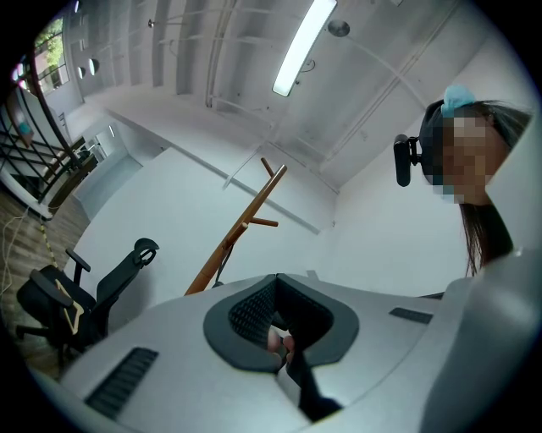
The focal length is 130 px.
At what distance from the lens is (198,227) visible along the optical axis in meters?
1.110

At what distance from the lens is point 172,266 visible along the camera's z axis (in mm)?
885

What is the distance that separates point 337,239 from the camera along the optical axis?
1446mm

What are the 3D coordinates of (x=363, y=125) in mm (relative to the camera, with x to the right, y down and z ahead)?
(1173, -1139, 1209)

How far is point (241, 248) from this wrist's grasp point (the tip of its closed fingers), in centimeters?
113.0

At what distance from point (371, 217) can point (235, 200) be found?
1448mm

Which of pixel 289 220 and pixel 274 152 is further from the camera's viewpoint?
pixel 274 152

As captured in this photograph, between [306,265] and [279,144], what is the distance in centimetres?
189.7

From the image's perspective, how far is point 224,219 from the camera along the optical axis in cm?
123.2

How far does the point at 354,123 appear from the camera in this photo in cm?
131.1

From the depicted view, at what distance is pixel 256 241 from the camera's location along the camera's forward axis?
1.247m

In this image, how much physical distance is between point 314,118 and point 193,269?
2.390 meters

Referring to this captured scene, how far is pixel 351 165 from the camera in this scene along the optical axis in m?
1.667

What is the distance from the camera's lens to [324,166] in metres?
1.905

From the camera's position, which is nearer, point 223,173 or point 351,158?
point 223,173

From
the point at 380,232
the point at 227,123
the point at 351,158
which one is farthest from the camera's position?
the point at 227,123

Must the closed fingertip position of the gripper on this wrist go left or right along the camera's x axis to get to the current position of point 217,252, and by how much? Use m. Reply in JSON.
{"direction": "left", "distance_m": 0.146}

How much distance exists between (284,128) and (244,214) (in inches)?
82.34

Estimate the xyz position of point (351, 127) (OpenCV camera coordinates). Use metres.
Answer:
(1.089, -1.203, 1.371)

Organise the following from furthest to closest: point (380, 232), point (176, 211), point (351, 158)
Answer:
point (351, 158) → point (176, 211) → point (380, 232)

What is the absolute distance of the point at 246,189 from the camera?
4.788 feet

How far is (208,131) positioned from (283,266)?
6.990ft

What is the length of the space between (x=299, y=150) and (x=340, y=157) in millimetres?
700

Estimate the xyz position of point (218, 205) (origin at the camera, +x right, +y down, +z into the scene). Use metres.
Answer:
(-0.550, -0.104, 1.267)

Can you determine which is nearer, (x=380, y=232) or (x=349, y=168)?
(x=380, y=232)

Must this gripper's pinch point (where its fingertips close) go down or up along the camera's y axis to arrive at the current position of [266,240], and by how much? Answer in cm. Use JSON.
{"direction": "down", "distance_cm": 20.8}

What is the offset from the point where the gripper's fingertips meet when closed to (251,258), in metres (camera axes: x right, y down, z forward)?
(-0.197, 0.357, 1.052)
